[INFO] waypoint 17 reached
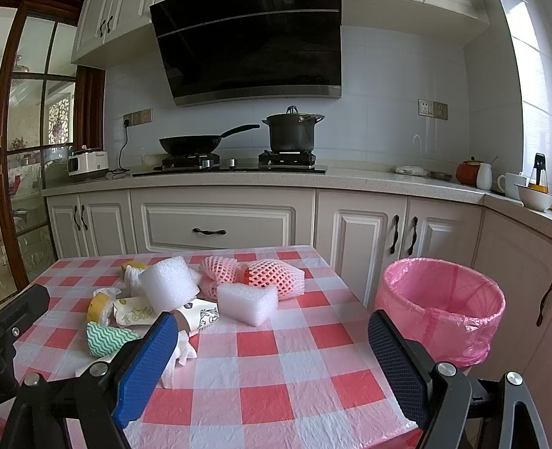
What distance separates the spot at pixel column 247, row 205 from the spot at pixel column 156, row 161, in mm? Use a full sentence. From the spot at pixel column 247, row 205 to the spot at pixel column 156, row 161 it is 646 mm.
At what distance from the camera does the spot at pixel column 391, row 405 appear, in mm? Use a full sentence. Looking through the camera, the spot at pixel column 391, row 405 is about 235 mm away.
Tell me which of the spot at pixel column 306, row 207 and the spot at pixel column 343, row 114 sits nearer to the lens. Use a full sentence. Between the spot at pixel column 306, row 207 and the spot at pixel column 343, row 114, the lens is nearest to the spot at pixel column 306, row 207.
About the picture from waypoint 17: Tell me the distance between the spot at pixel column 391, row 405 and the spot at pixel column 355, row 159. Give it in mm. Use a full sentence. In the real scene, the spot at pixel column 391, row 405 and the spot at pixel column 355, row 159 are separated by 1230 mm, point to point.
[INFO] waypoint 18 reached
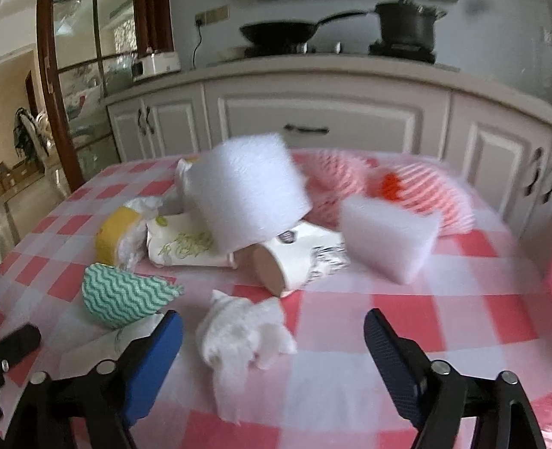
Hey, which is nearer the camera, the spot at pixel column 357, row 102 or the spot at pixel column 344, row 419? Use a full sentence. Between the spot at pixel column 357, row 102 and the spot at pixel column 344, row 419, the one closer to the camera is the spot at pixel column 344, row 419.
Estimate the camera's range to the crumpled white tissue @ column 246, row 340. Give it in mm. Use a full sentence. The distance between the camera and the crumpled white tissue @ column 246, row 340 comes out to 139 mm.
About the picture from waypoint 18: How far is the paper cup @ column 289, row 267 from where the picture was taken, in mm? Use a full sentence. The paper cup @ column 289, row 267 lies at roughly 176 mm from the camera.
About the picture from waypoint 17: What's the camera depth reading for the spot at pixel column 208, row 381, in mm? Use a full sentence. The depth at the spot at pixel column 208, row 381 is 282 mm.
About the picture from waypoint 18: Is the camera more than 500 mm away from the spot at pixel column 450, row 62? yes
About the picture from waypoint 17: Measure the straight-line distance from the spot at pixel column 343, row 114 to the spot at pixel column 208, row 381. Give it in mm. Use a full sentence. Going straight from the spot at pixel column 343, row 114 to the spot at pixel column 208, row 381 covers 1313 mm.
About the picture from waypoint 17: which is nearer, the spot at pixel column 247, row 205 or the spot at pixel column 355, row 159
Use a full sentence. When the spot at pixel column 247, row 205 and the spot at pixel column 355, row 159 are compared by distance to the camera, the closer is the spot at pixel column 247, row 205.
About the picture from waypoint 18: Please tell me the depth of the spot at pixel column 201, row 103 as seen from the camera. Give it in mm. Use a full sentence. Seen from the camera, the spot at pixel column 201, row 103 lies at a depth of 838 mm.
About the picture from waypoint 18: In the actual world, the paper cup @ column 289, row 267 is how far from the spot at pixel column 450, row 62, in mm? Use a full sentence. The paper cup @ column 289, row 267 and the spot at pixel column 450, row 62 sit about 1171 mm from each other.
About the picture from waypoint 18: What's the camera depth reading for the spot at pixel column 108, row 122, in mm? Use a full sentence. The spot at pixel column 108, row 122 lies at roughly 1327 mm from the camera.
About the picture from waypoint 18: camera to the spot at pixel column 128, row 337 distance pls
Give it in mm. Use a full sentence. From the lens, the spot at pixel column 128, row 337 is about 142 mm away.
